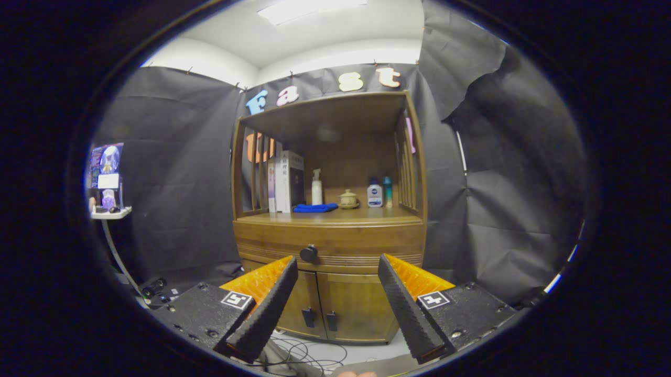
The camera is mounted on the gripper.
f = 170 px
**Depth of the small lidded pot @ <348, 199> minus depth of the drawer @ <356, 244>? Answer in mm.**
289 mm.

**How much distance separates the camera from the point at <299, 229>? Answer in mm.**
403 mm.

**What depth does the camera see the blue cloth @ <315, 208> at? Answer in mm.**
618 mm.

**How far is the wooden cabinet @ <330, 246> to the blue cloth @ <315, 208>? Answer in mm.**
256 mm.

